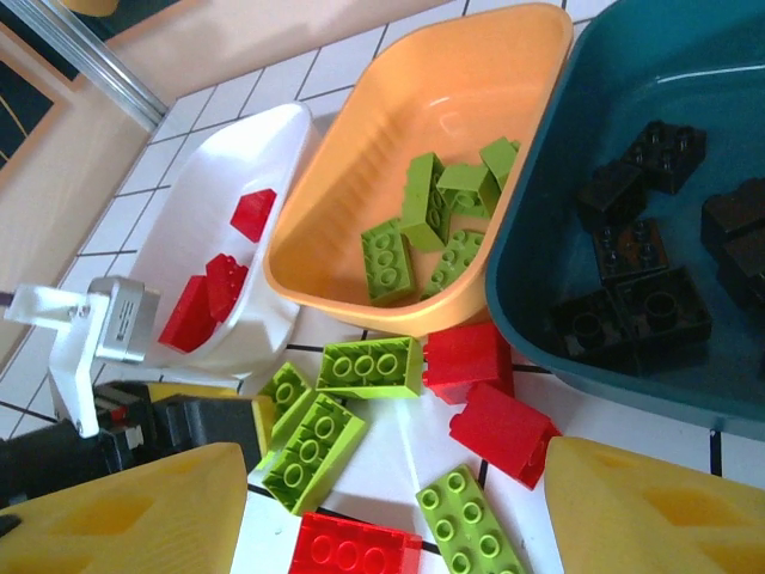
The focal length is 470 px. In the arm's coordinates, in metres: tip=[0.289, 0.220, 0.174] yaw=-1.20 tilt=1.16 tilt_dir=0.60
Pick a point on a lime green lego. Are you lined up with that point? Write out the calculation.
Lime green lego: pixel (471, 538)
Spot straight below the gripper: (563, 562)
Gap right in the image ≈ -0.037 m
Gap up in the image ≈ 0.011 m
Image right, in the arm's axes = (cos(yaw), sin(yaw)) = (cos(-1.20), sin(-1.20)) = (0.362, -0.932)
Image up, in the arm's axes = (-sin(yaw), cos(yaw)) = (0.932, 0.362)
Move = gap right · image right + gap up · image up = -0.037 · (0.362, -0.932) + 0.011 · (0.932, 0.362) = (-0.003, 0.038) m
Goal = tip + move = (0.289, 0.220) + (-0.003, 0.038) = (0.286, 0.258) m
Length of the move = √((-0.003)² + 0.038²) = 0.038 m
Lined up (within 0.02 m)? 0.038 ≥ 0.02, so no
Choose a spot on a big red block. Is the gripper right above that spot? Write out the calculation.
Big red block: pixel (508, 433)
Spot straight below the gripper: (563, 562)
Gap right in the image ≈ -0.006 m
Gap up in the image ≈ 0.050 m
Image right, in the arm's axes = (cos(yaw), sin(yaw)) = (cos(-1.20), sin(-1.20)) = (0.362, -0.932)
Image up, in the arm's axes = (-sin(yaw), cos(yaw)) = (0.932, 0.362)
Move = gap right · image right + gap up · image up = -0.006 · (0.362, -0.932) + 0.050 · (0.932, 0.362) = (0.044, 0.024) m
Goal = tip + move = (0.289, 0.220) + (0.044, 0.024) = (0.333, 0.244) m
Length of the move = √(0.044² + 0.024²) = 0.050 m
Lined up (within 0.02 m)? 0.050 ≥ 0.02, so no
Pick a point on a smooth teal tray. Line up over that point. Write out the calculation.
Smooth teal tray: pixel (671, 60)
Spot straight below the gripper: (563, 562)
Gap right in the image ≈ 0.133 m
Gap up in the image ≈ 0.263 m
Image right, in the arm's axes = (cos(yaw), sin(yaw)) = (cos(-1.20), sin(-1.20)) = (0.362, -0.932)
Image up, in the arm's axes = (-sin(yaw), cos(yaw)) = (0.932, 0.362)
Move = gap right · image right + gap up · image up = 0.133 · (0.362, -0.932) + 0.263 · (0.932, 0.362) = (0.293, -0.029) m
Goal = tip + move = (0.289, 0.220) + (0.293, -0.029) = (0.582, 0.191) m
Length of the move = √(0.293² + (-0.029)²) = 0.294 m
Lined up to begin with (within 0.02 m)? 0.294 ≥ 0.02, so no
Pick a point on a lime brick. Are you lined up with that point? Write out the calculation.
Lime brick: pixel (384, 244)
Spot straight below the gripper: (563, 562)
Gap right in the image ≈ -0.076 m
Gap up in the image ≈ 0.207 m
Image right, in the arm's axes = (cos(yaw), sin(yaw)) = (cos(-1.20), sin(-1.20)) = (0.362, -0.932)
Image up, in the arm's axes = (-sin(yaw), cos(yaw)) = (0.932, 0.362)
Move = gap right · image right + gap up · image up = -0.076 · (0.362, -0.932) + 0.207 · (0.932, 0.362) = (0.165, 0.146) m
Goal = tip + move = (0.289, 0.220) + (0.165, 0.146) = (0.454, 0.366) m
Length of the move = √(0.165² + 0.146²) = 0.220 m
Lined up (within 0.02 m)? 0.220 ≥ 0.02, so no
